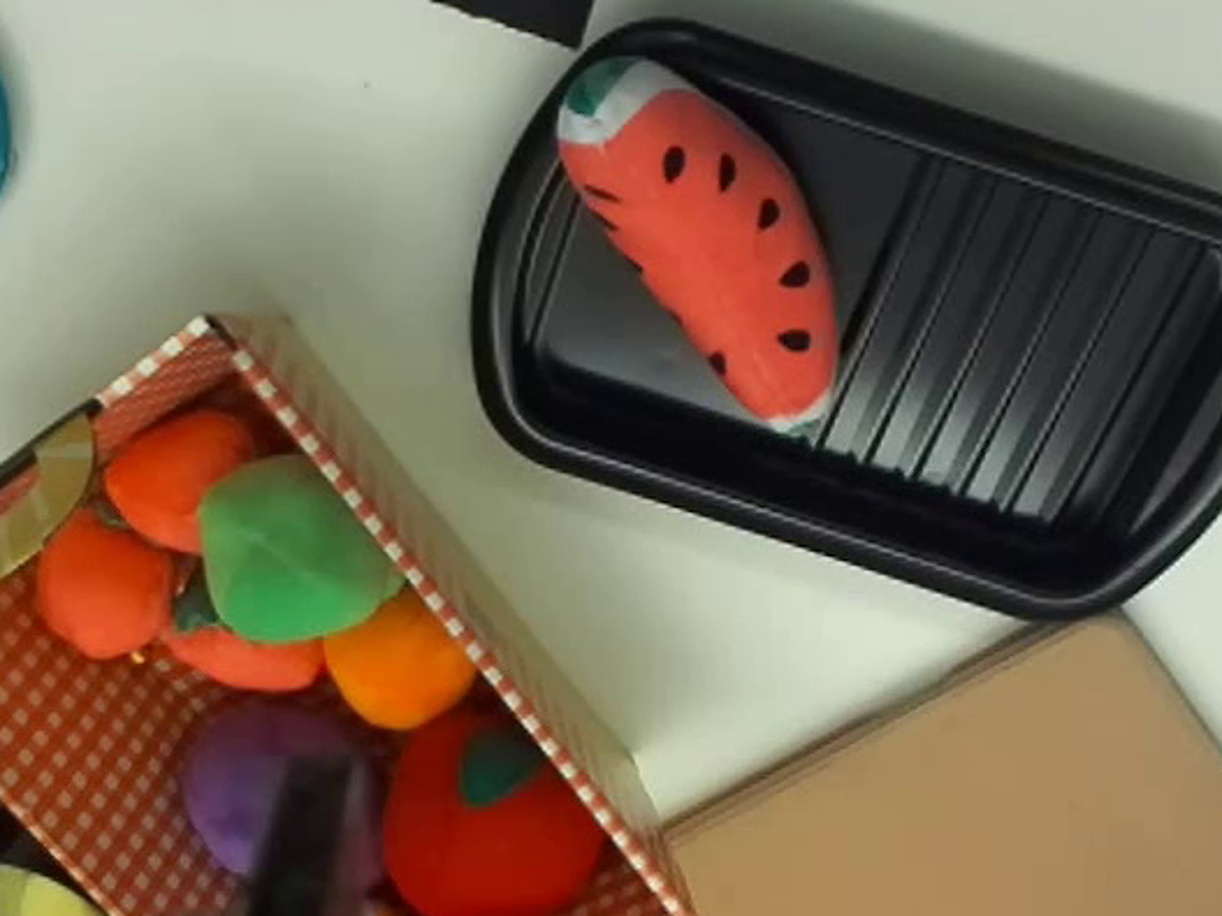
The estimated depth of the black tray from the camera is 21.7 inches.
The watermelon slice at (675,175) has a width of 2.1 inches.
